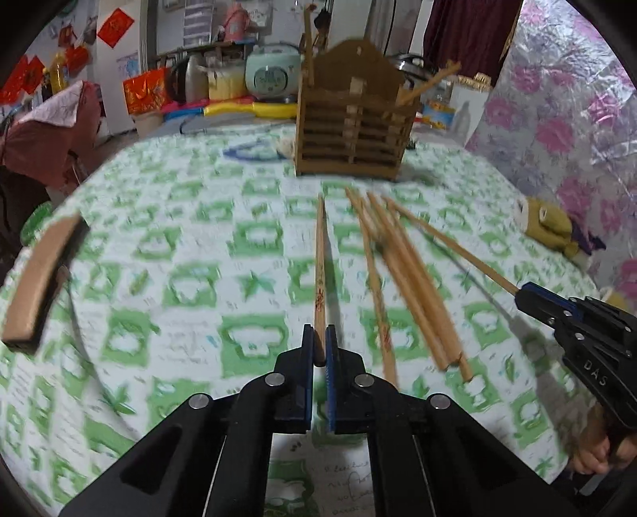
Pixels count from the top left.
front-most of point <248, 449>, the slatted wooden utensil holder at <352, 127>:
point <248, 449>
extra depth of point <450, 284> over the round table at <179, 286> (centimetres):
3.7
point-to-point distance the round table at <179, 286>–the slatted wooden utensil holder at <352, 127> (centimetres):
25.3
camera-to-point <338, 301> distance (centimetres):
17.2
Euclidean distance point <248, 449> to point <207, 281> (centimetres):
14.4
